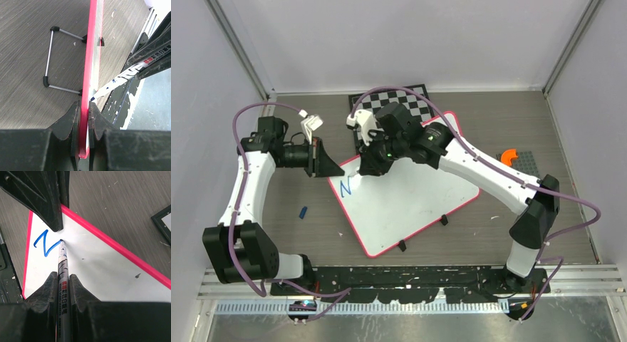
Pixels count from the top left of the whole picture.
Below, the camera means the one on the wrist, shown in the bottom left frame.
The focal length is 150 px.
- relative depth the board @ (103, 267) wrt the black whiteboard marker @ (62, 265): 0.024 metres.
- relative depth the point at (124, 246) wrt the point at (162, 285): 0.240 metres.
- relative depth the point at (161, 258) wrt the point at (119, 327): 0.339 metres.
- distance from camera to the point at (154, 215): 0.357 metres.
- camera range to the point at (147, 201): 0.380 metres.
- the point at (75, 185) camera distance: 0.401 metres.
